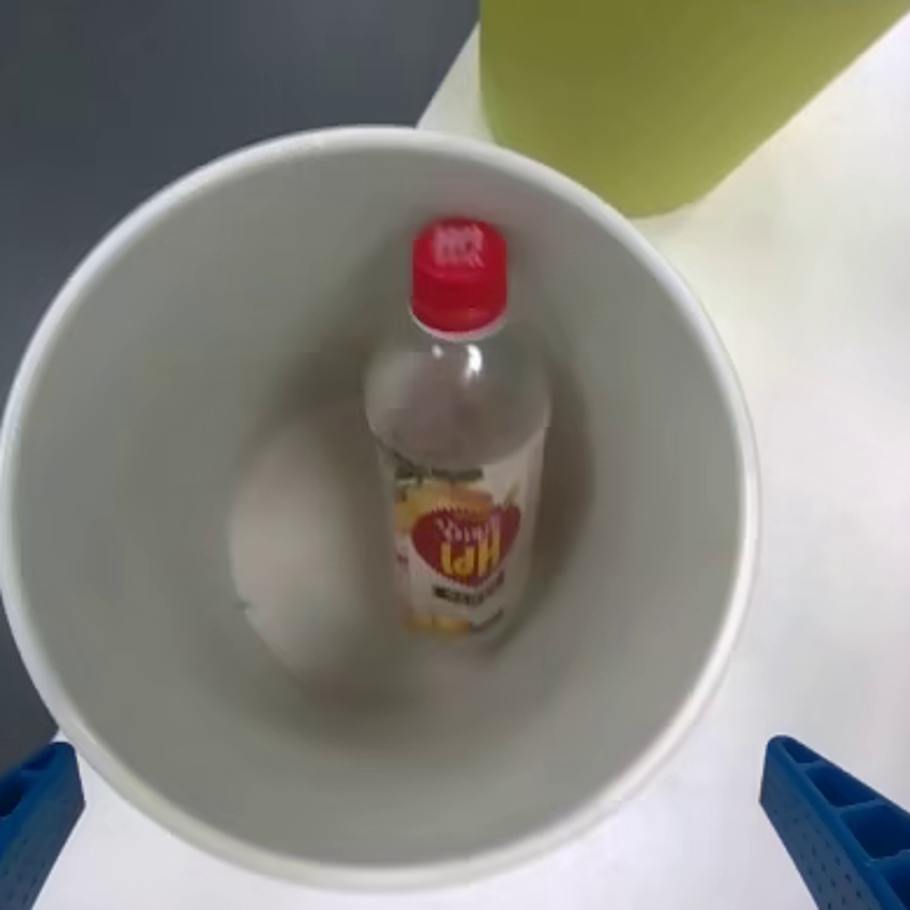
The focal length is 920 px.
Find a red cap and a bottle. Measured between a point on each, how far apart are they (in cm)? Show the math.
Red cap: pixel (456, 276), depth ≈ 27.3 cm
Bottle: pixel (460, 416), depth ≈ 31.1 cm
Gap in the image plane ≈ 3.8 cm
Depth gap = 31.1 - 27.3 = 3.8 cm
Distance = √(gap in the image plane² + depth gap²) = √(3.8² + 3.8²) = 5.4 cm
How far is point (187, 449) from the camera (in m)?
0.367
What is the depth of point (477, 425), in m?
0.314
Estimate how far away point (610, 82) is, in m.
0.364
